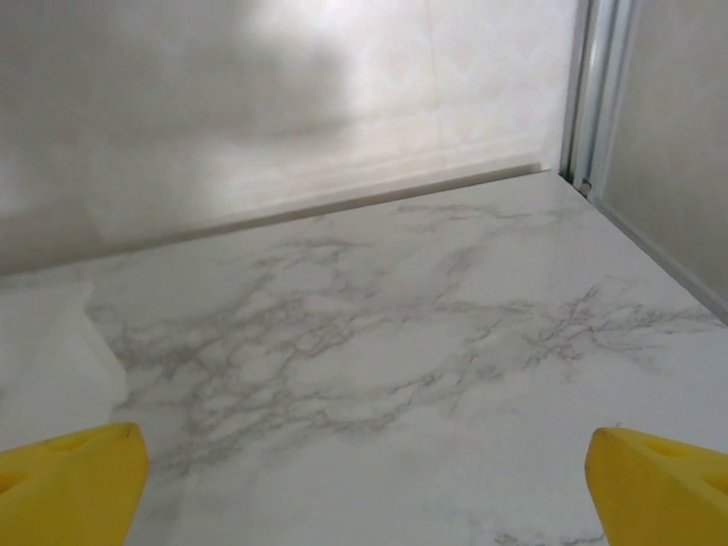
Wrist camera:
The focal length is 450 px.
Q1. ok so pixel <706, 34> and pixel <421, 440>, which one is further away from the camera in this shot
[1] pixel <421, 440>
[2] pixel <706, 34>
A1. [2] pixel <706, 34>

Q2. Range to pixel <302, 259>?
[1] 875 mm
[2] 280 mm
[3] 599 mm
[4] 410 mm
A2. [4] 410 mm

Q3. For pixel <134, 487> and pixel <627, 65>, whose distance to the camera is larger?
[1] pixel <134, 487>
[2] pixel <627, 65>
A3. [2] pixel <627, 65>

